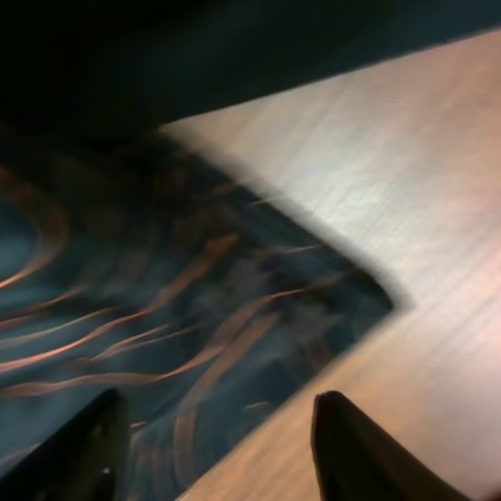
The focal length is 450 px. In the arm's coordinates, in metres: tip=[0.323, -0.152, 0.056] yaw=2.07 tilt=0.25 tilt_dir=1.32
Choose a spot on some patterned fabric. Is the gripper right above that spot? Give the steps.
Patterned fabric: pixel (18, 276)
Spot straight below the gripper: (185, 253)
Gap right in the image ≈ -0.052 m
Gap up in the image ≈ -0.003 m
Image right, in the arm's axes = (cos(yaw), sin(yaw)) = (cos(2.07), sin(2.07)) = (-0.479, 0.878)
Image up, in the arm's axes = (-sin(yaw), cos(yaw)) = (-0.878, -0.479)
Move = gap right × image right + gap up × image up = -0.052 × (-0.479, 0.878) + (-0.003) × (-0.878, -0.479) = (0.028, -0.044) m
Goal = tip + move = (0.323, -0.152) + (0.028, -0.044) = (0.351, -0.196) m
Distance to move = √(0.028² + (-0.044)²) = 0.052 m
Lined up (within 0.02 m)? 0.052 ≥ 0.02, so no
